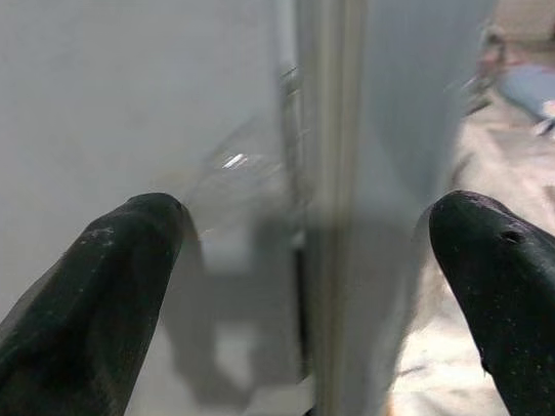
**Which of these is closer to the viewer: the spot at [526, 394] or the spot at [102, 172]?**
The spot at [526, 394]

